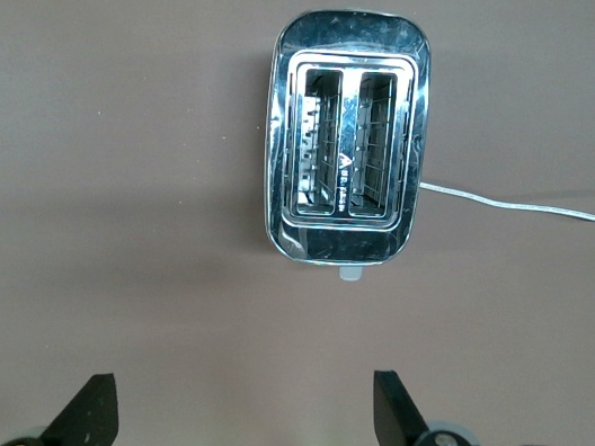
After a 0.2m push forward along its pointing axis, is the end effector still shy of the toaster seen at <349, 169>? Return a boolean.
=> True
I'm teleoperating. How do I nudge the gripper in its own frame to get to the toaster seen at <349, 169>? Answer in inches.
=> right by 3.5, up by 3.1 and forward by 10.9
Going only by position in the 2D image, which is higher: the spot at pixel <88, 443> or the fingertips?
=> The fingertips
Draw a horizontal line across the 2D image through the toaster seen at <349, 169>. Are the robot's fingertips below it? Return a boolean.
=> True
